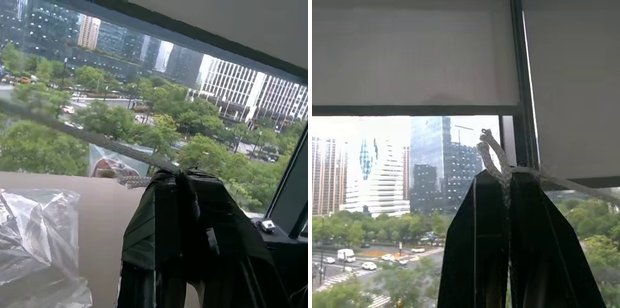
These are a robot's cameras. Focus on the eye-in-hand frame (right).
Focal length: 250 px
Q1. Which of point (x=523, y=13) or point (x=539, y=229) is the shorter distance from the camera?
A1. Point (x=539, y=229).

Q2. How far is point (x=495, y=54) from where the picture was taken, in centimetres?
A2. Approx. 82.6cm.

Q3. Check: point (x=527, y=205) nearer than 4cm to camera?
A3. No.

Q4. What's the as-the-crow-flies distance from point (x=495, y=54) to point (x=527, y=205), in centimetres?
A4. Approx. 83.4cm.

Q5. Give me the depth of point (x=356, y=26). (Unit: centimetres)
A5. Approx. 82.4cm.

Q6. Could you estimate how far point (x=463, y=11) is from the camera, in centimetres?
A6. Approx. 83.1cm.

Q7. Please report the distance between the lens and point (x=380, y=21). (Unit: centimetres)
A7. Approx. 82.1cm.

